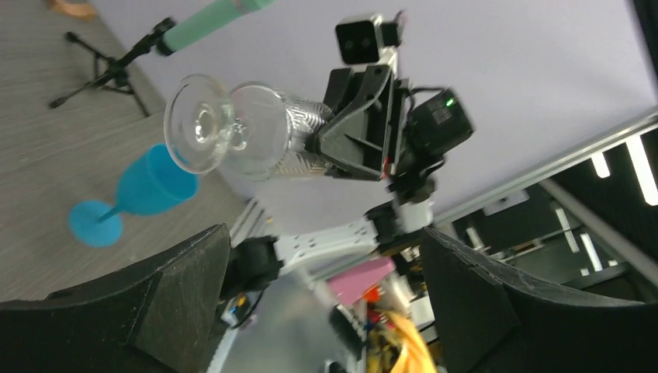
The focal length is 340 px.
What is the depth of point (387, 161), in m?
0.301
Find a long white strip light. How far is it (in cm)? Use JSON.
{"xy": [586, 237], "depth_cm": 331.7}
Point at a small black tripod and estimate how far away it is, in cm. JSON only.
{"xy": [110, 81], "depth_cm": 62.8}
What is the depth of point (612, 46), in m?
0.701
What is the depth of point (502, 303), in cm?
7.6
